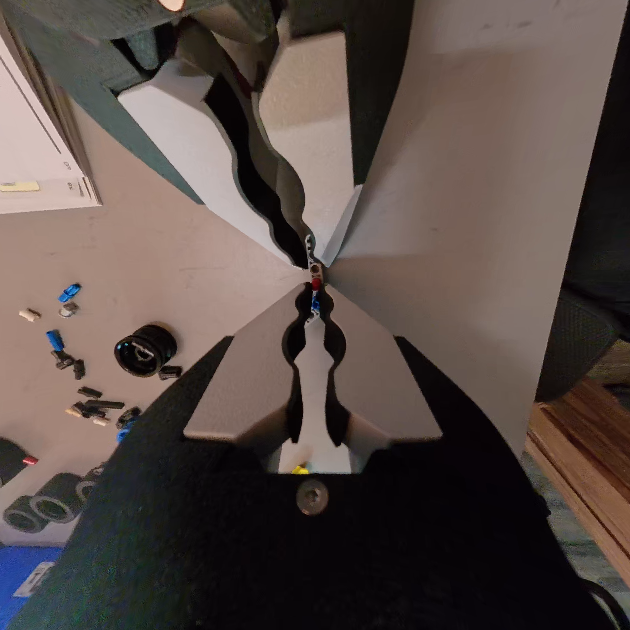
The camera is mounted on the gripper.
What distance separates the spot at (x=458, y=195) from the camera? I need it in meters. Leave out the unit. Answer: 0.138
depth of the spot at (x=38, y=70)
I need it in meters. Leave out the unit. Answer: 0.130
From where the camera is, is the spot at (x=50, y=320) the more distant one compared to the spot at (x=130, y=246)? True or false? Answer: true
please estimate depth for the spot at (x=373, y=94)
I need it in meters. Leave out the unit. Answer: 0.067
